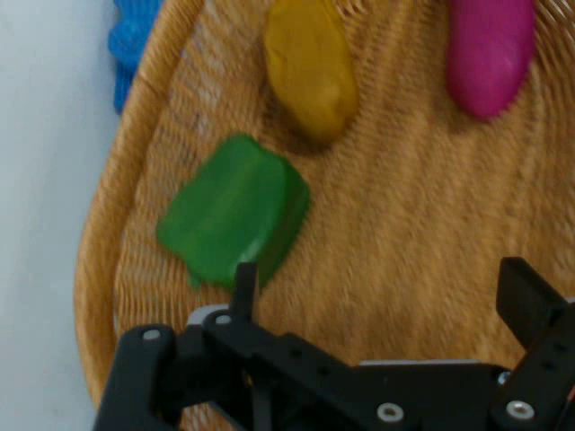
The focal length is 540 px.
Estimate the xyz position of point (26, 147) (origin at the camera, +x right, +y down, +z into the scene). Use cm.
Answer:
(-22.1, -5.7, 46.4)

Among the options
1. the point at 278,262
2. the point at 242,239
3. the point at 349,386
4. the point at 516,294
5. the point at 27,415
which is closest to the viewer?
the point at 349,386

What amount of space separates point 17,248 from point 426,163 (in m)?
0.336

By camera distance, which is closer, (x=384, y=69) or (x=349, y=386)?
(x=349, y=386)

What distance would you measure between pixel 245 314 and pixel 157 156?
20.6 cm

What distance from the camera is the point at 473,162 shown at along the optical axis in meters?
0.308

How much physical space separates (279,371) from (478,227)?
21.4 centimetres

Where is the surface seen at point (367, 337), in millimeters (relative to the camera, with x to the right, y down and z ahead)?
(43, 67, 297)

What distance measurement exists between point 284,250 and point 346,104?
9.0 cm

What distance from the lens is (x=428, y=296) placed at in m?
0.293

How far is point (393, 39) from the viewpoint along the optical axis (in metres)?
0.349

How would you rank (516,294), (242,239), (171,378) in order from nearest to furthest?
(171,378)
(516,294)
(242,239)

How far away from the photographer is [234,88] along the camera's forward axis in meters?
0.363

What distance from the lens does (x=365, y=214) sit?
31.8 cm

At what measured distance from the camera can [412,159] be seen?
319 mm

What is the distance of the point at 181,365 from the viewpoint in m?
0.130

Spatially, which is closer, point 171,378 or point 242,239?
point 171,378

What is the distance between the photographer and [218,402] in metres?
0.140

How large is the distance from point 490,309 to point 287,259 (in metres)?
0.113

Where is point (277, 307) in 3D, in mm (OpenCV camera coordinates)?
(-6, 54, 316)

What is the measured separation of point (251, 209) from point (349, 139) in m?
0.092

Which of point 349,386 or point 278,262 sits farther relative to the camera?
point 278,262

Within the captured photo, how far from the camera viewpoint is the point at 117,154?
0.304 m
